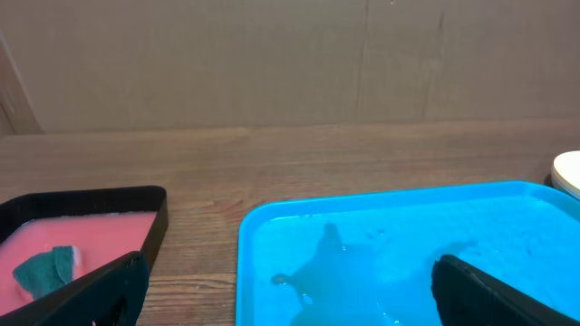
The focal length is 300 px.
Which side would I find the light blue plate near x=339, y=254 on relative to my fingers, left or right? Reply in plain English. For the light blue plate, it's right.
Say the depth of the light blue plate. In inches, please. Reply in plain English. It's 12.3 in away.
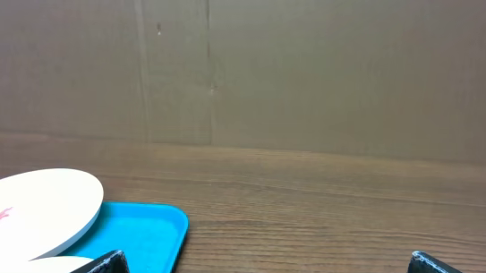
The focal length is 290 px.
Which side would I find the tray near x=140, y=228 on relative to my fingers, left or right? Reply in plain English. For the tray, it's left.
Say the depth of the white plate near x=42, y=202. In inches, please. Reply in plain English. It's 15.8 in away.
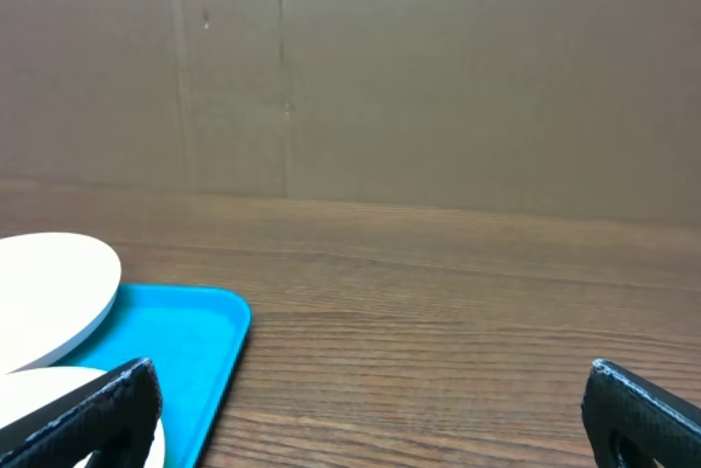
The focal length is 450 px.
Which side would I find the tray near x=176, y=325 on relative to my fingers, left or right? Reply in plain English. For the tray, it's left.
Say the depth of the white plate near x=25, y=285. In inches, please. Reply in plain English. It's 15.8 in away.
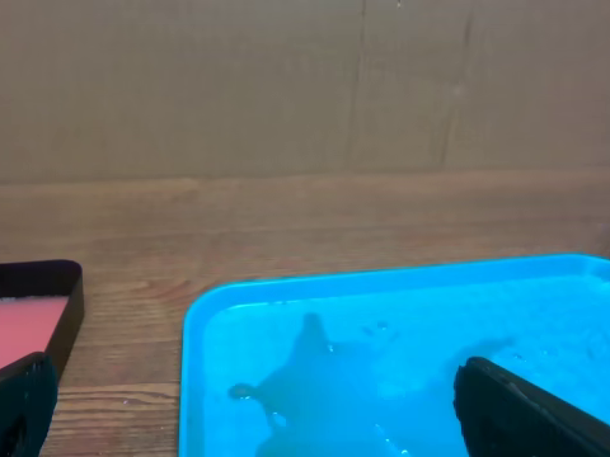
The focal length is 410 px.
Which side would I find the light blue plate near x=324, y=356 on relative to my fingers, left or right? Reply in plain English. For the light blue plate, it's right.
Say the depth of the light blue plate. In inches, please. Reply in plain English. It's 12.3 in away.
